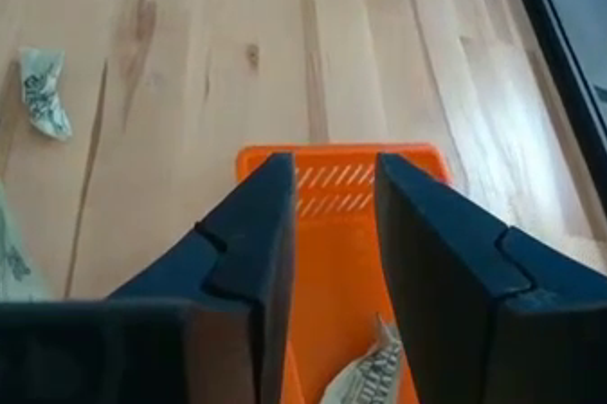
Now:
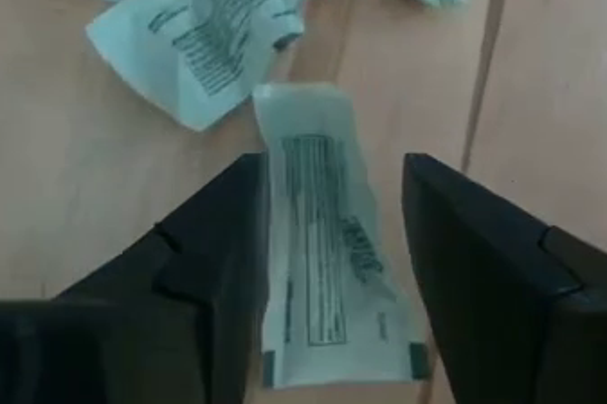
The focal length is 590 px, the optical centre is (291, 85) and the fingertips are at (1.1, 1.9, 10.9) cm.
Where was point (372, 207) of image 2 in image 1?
[23, 243]
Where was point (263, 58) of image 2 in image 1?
out of view
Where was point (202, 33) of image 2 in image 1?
out of view
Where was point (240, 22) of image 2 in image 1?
out of view
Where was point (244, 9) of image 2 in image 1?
out of view
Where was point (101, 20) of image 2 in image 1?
out of view
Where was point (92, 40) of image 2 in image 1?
out of view
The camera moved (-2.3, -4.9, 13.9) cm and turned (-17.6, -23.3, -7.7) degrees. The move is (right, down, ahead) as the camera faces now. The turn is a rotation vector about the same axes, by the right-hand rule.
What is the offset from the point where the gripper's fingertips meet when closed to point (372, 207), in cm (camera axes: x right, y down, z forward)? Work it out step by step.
Match in image 1: (23, 243)
Lens distortion: small
With the camera's turn undone = (23, 243) rotated by (17.6, 23.3, 7.7) degrees = (279, 33)
Parallax in y = 33 - 207 = -174 px
Pixels from centre = 33 - 85 = -52 px
Depth = (focal length × move down - pixels from centre × move ahead) / parallax = (590 × (-4.9) - (-52) × 13.9) / (-174) = (-2891 - (-722.8)) / (-174) = -2168.2 / (-174) = 12.5 cm
Right of the camera = (x - centre x) × depth / focal length = (372 - 291) × 12.5 / 590 = 1.7 cm
Down from the camera = (y - centre y) × depth / focal length = (207 - 85) × 12.5 / 590 = 2.6 cm
Offset = (right, down, depth) - fingertips = (1.7, 2.6, 12.5) - (1.1, 1.9, 10.9) = (0.6, 0.7, 1.6) cm
Between the fingers? maybe
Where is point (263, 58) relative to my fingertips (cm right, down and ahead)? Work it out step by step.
Match in image 1: out of view, so can't triangulate
Depth ≈ 12.6 cm
Right of the camera = (x - centre x) × depth / focal length = (263 - 291) × 12.6 / 590 = -0.6 cm
Down from the camera = (y - centre y) × depth / focal length = (58 - 85) × 12.6 / 590 = -0.6 cm
Offset = (right, down, depth) - fingertips = (-0.6, -0.6, 12.6) - (1.1, 1.9, 10.9) = (-1.7, -2.5, 1.7) cm
Between the fingers? no
